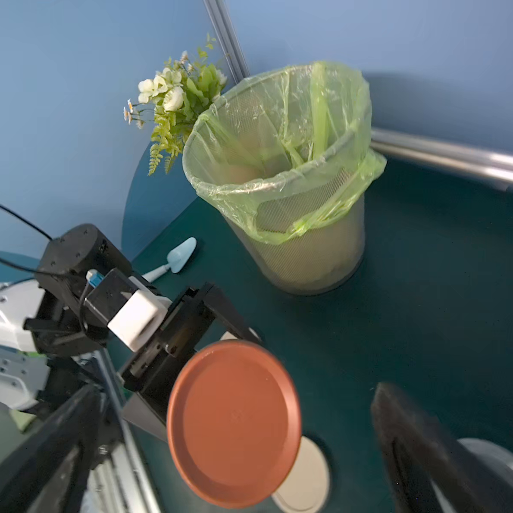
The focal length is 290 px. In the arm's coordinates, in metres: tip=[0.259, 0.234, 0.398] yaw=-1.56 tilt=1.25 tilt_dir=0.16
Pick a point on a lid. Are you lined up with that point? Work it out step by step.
Lid: pixel (234, 417)
Where the gripper would land, going straight down: (301, 458)
Gap right in the picture ≈ -0.033 m
Gap up in the picture ≈ 0.017 m
Picture right, in the arm's axes = (cos(yaw), sin(yaw)) = (cos(-1.56), sin(-1.56)) = (0.011, -1.000)
Picture up, in the arm's axes = (-sin(yaw), cos(yaw)) = (1.000, 0.011)
Move = gap right × picture right + gap up × picture up = -0.033 × (0.011, -1.000) + 0.017 × (1.000, 0.011) = (0.017, 0.033) m
Goal = tip + move = (0.259, 0.234) + (0.017, 0.033) = (0.276, 0.267) m
Length of the move = √(0.017² + 0.033²) = 0.037 m
Lined up (within 0.02 m)? 0.037 ≥ 0.02, so no
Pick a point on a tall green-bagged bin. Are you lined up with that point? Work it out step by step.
Tall green-bagged bin: pixel (279, 203)
Where the gripper would land, going straight down: (301, 458)
Gap right in the picture ≈ 0.004 m
Gap up in the picture ≈ 0.236 m
Picture right, in the arm's axes = (cos(yaw), sin(yaw)) = (cos(-1.56), sin(-1.56)) = (0.011, -1.000)
Picture up, in the arm's axes = (-sin(yaw), cos(yaw)) = (1.000, 0.011)
Move = gap right × picture right + gap up × picture up = 0.004 × (0.011, -1.000) + 0.236 × (1.000, 0.011) = (0.236, -0.001) m
Goal = tip + move = (0.259, 0.234) + (0.236, -0.001) = (0.495, 0.233) m
Length of the move = √(0.236² + (-0.001)²) = 0.236 m
Lined up (within 0.02 m)? 0.236 ≥ 0.02, so no
